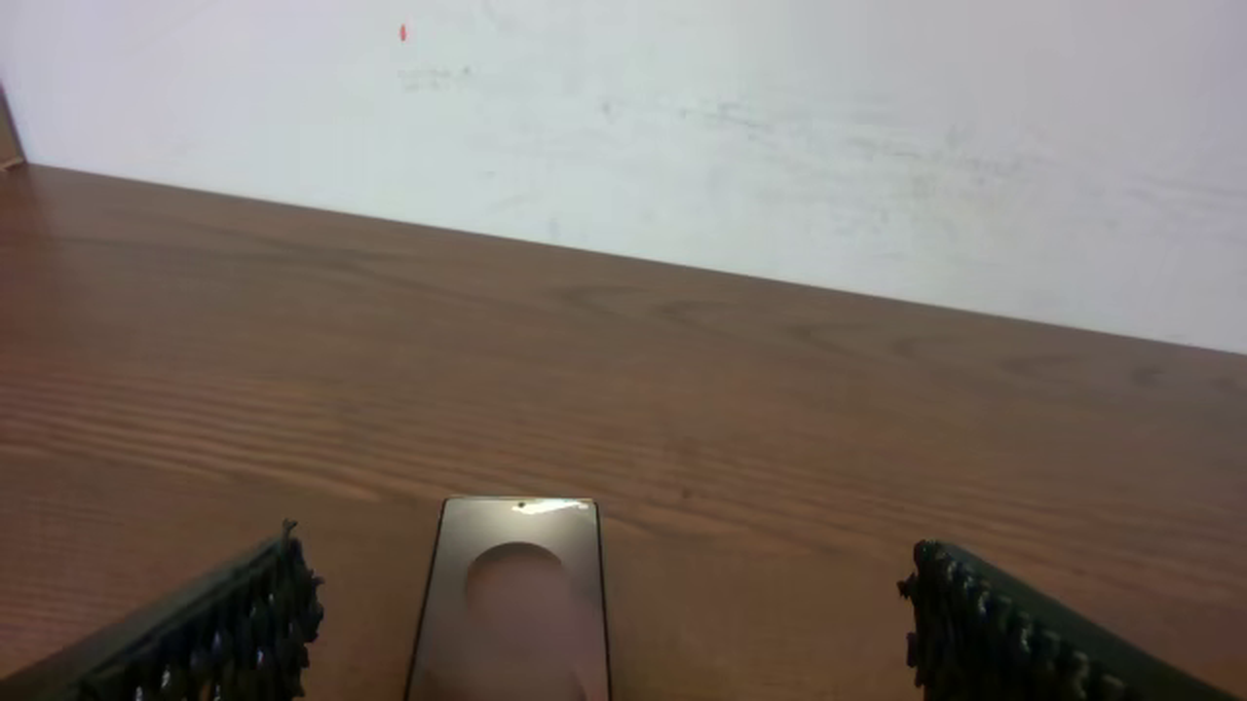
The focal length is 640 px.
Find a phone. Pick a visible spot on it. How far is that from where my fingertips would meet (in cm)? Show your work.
Where the fingertips would meet: pixel (622, 575), depth ≈ 9.5 cm
Phone: pixel (513, 645), depth ≈ 25.7 cm
Ahead = object depth - fingertip depth = 25.7 - 9.5 = 16.2 cm
Right of the fingertips ≈ -4.6 cm
Down from the fingertips ≈ 8.6 cm
Total distance = √(ahead² + right² + down²) = √(16.2² + (-4.6)² + 8.6²) = 18.9 cm
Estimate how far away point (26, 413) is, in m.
0.318
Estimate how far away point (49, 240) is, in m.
0.461
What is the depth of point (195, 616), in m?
0.070
